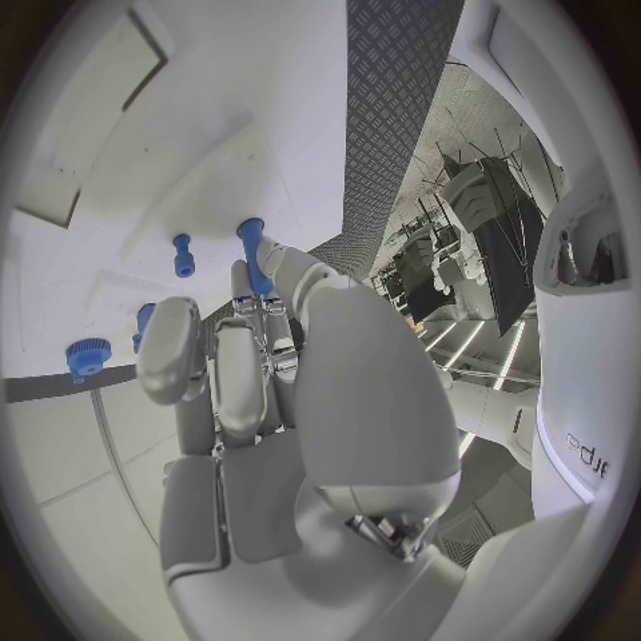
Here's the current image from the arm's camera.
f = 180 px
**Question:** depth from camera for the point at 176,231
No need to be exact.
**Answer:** about 9 cm

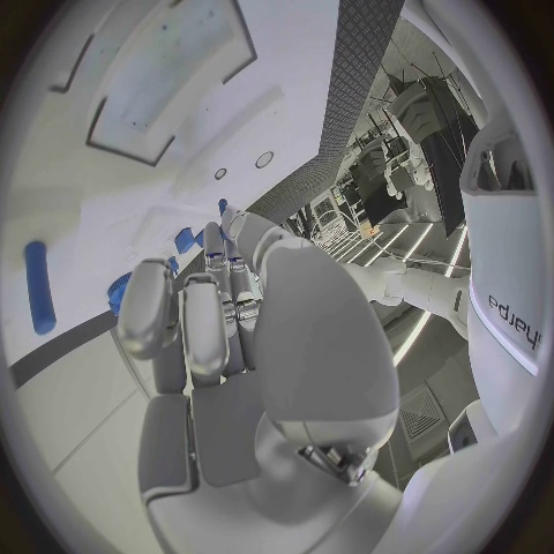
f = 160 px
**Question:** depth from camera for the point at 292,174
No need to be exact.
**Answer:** about 24 cm

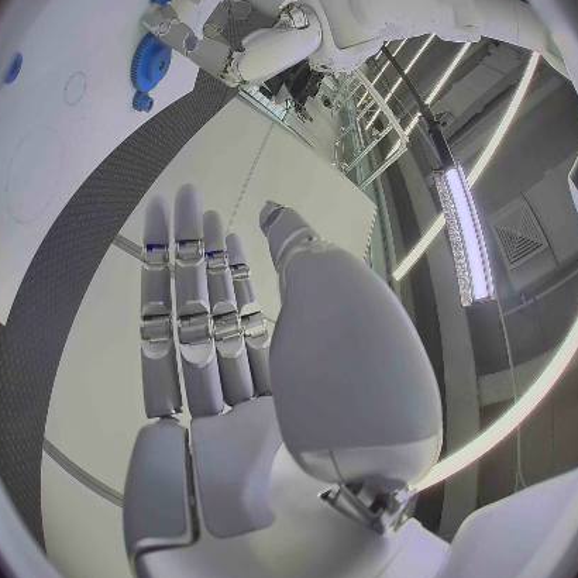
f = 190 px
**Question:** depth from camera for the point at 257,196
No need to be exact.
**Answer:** about 97 cm

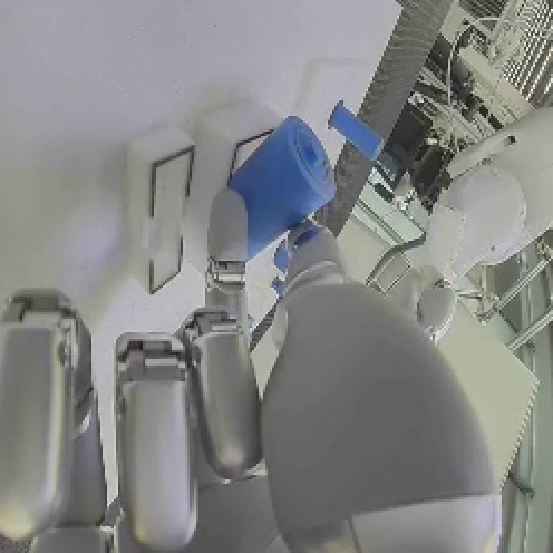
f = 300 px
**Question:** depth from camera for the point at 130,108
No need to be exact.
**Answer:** about 8 cm

